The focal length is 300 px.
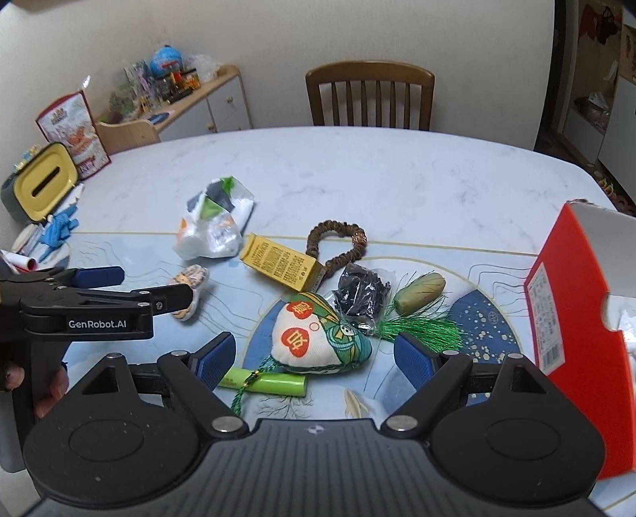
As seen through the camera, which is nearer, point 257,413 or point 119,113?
point 257,413

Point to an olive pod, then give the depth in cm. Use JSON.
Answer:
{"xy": [421, 298], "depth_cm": 24.3}

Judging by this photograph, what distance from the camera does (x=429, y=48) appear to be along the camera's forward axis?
0.819 meters

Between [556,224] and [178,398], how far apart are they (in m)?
0.275

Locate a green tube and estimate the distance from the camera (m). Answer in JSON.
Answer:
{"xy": [270, 384], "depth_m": 0.209}

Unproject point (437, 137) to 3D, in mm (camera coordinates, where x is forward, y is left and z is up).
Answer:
(463, -217, 226)

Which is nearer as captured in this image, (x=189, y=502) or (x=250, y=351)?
(x=189, y=502)

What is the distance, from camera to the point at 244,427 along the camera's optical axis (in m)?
0.056

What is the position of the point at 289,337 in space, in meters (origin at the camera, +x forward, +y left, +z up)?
(0.207, 0.019, -0.051)

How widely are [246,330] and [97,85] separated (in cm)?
93.5

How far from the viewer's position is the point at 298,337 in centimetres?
20.6

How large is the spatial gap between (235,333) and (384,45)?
109.7 centimetres

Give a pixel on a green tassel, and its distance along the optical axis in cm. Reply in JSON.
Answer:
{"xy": [421, 328], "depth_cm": 23.3}

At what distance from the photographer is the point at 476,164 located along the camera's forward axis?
0.402 metres

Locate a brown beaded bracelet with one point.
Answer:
[338,243]

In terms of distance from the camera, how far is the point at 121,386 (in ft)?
0.204

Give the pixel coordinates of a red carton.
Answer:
[572, 318]

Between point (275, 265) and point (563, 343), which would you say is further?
point (275, 265)

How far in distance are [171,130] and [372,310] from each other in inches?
29.16

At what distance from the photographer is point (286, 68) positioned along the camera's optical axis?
0.977 meters

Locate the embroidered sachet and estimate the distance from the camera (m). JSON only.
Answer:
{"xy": [318, 338], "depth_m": 0.204}

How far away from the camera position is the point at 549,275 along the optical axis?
0.198 metres

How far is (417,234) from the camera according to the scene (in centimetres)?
31.5
